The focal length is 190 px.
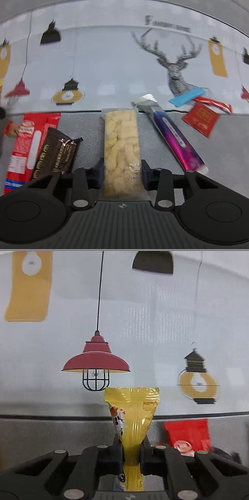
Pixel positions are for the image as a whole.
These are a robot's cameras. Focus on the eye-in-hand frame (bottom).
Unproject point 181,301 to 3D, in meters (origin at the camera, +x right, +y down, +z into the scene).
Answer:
(0.077, -0.104, 0.248)

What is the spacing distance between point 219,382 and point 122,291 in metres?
0.182

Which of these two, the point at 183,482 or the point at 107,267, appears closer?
the point at 183,482

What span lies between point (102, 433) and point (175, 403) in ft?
0.306

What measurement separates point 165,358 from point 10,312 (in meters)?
0.223

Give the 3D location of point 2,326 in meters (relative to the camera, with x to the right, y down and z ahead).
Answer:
(-0.168, -0.071, 0.224)

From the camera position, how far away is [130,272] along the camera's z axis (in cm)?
22.7

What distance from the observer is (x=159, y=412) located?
0.716 ft

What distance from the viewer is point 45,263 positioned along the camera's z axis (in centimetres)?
20.8

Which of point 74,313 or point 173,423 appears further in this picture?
point 74,313

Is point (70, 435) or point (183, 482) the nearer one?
point (183, 482)

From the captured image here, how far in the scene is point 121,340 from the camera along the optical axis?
24.7 cm

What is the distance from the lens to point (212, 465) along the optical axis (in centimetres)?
7.4

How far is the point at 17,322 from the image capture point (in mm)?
227

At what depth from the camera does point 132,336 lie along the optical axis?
25.0 centimetres

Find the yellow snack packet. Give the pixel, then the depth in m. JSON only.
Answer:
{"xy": [134, 407], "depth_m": 0.131}

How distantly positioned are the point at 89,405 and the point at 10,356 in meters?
0.125

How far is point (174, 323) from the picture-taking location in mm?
257
